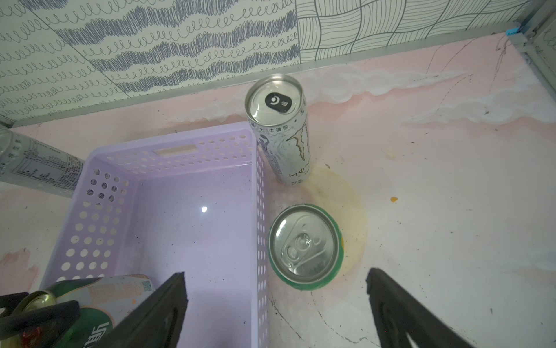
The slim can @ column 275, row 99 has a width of 1.9 in.
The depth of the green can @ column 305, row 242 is 6.0 in.
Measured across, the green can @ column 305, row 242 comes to 2.3 in.
